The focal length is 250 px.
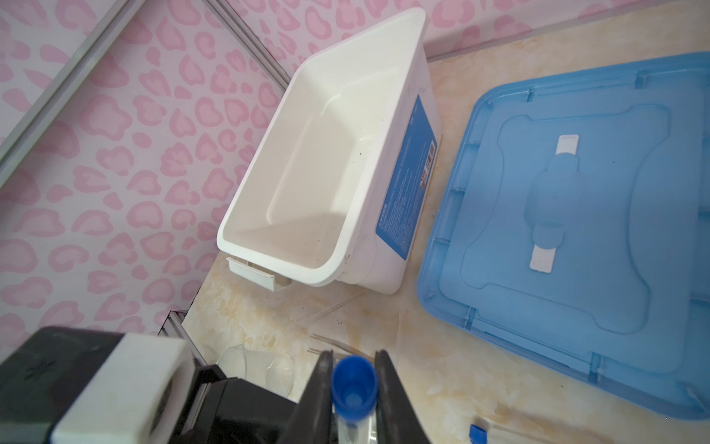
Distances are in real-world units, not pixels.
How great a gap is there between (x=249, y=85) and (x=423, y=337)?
79.7 cm

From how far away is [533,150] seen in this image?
320 mm

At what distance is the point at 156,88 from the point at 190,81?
0.080m

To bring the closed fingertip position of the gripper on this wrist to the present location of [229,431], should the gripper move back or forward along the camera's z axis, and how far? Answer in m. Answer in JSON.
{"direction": "forward", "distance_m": 0.041}

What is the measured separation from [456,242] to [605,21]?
353 millimetres

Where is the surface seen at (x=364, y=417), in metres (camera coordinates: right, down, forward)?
(0.003, 0.055, 0.076)

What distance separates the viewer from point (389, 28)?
31.9 cm

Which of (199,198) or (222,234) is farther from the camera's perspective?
(199,198)

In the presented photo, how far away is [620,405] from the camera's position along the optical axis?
205 millimetres

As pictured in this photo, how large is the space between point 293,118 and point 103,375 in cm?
40.1

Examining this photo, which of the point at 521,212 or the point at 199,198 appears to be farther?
the point at 199,198

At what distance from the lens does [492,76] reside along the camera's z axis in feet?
1.340

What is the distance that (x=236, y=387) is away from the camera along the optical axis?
144mm

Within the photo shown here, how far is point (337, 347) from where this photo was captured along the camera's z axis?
36.9cm

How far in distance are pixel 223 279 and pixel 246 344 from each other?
199mm

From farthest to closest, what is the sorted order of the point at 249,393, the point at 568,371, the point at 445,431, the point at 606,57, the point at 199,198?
the point at 199,198 → the point at 606,57 → the point at 445,431 → the point at 568,371 → the point at 249,393

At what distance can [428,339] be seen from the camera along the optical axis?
305mm

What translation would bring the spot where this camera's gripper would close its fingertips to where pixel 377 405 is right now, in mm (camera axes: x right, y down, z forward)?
(9, 2, -18)

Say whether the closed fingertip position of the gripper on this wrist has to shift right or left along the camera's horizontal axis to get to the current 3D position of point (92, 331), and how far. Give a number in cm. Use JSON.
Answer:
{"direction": "left", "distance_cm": 8.6}

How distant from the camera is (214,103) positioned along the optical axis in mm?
696

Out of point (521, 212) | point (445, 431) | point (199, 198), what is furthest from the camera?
point (199, 198)

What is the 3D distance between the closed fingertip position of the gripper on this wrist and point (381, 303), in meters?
0.274

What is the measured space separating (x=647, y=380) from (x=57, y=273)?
36.84 inches

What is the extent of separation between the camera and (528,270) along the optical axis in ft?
0.890

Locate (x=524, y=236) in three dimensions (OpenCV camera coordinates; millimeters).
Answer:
(198, 15, 287)

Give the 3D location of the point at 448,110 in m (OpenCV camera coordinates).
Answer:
(0.165, -0.183, 0.433)

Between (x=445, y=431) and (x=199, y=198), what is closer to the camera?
(x=445, y=431)
